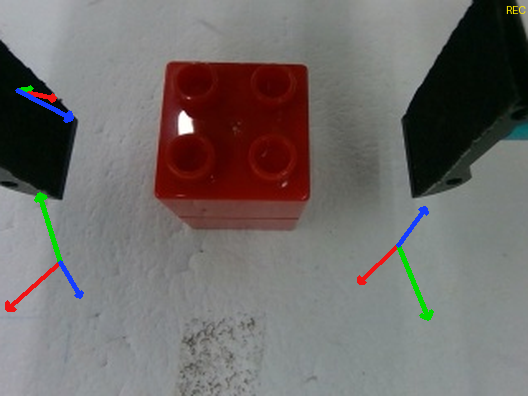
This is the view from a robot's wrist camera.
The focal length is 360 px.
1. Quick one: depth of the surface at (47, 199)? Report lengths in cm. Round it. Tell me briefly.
That's 12 cm.
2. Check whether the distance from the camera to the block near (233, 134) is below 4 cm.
Nope
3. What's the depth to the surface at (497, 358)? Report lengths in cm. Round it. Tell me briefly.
10 cm.
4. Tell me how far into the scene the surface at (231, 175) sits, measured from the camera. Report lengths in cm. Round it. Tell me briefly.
7 cm or so.
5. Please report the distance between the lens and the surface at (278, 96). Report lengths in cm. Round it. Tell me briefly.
Close to 8 cm.
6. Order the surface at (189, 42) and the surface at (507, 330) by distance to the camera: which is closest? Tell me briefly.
It's the surface at (507, 330).
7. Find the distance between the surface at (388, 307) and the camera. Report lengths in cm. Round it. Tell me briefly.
About 11 cm from the camera.
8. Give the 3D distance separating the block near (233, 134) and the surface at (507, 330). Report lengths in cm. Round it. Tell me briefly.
It's about 10 cm.
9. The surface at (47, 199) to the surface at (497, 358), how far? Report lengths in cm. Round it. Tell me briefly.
I'd say 15 cm.
